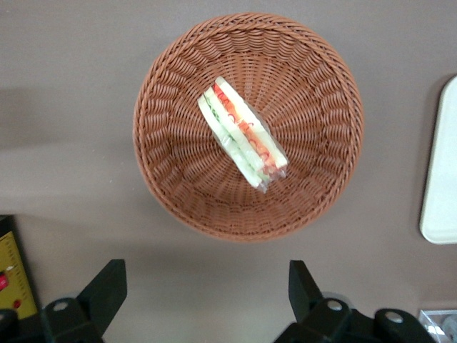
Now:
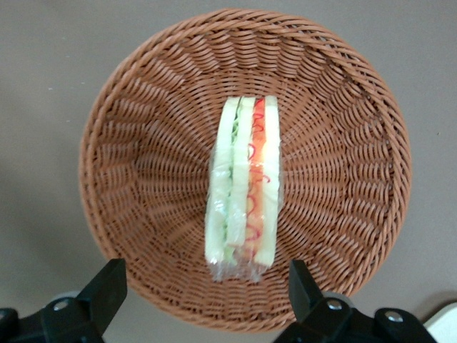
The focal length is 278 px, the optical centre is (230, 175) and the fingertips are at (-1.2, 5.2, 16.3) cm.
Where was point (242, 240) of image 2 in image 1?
[262, 163]
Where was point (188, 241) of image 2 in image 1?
[229, 193]
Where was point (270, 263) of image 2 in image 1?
[286, 162]
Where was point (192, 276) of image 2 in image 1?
[243, 213]
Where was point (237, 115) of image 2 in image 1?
[210, 105]
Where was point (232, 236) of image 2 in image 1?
[256, 165]
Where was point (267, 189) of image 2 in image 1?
[254, 128]
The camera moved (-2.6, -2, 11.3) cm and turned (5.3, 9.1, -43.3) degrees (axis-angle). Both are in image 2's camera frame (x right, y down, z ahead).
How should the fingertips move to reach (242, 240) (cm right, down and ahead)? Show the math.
In image 1: (262, 163)
Lens distortion: small
Corrected for the turn = (262, 163) rotated by (-5.3, -9.1, 43.3) degrees = (212, 196)
Disparity in y = 196 − 240 = -44 px
Pixels from centre = 196 − 175 = 21 px
Depth = (focal length × move down − pixels from centre × move ahead) ÷ disparity = (278 × (-2) − 21 × 11.3) ÷ (-44) = (-556 − 237.3) ÷ (-44) = -793.3 ÷ (-44) = 18.0 cm
Right of the camera = (x − centre x) × depth ÷ focal length = (242 − 230) × 18.0 ÷ 278 = 0.8 cm
Down from the camera = (y − centre y) × depth ÷ focal length = (240 − 175) × 18.0 ÷ 278 = 4.2 cm
Offset = (right, down, depth) − fingertips = (0.8, 4.2, 18.0) − (-1.2, 5.2, 16.3) = (2.0, -1.0, 1.7) cm
Between the fingers? no
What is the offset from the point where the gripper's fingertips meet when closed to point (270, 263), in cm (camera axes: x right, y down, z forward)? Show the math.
In image 1: (286, 162)
Lens distortion: small
Corrected for the turn = (286, 162) rotated by (-5.3, -9.1, 43.3) degrees = (230, 211)
Disparity in y = 211 − 263 = -52 px
Pixels from centre = 211 − 175 = 36 px
Depth = (focal length × move down − pixels from centre × move ahead) ÷ disparity = (278 × (-2) − 36 × 11.3) ÷ (-52) = (-556 − 406.8) ÷ (-52) = -962.8 ÷ (-52) = 18.5 cm
Right of the camera = (x − centre x) × depth ÷ focal length = (270 − 230) × 18.5 ÷ 278 = 2.7 cm
Down from the camera = (y − centre y) × depth ÷ focal length = (263 − 175) × 18.5 ÷ 278 = 5.9 cm
Offset = (right, down, depth) − fingertips = (2.7, 5.9, 18.5) − (-1.2, 5.2, 16.3) = (3.9, 0.7, 2.2) cm
Between the fingers? no
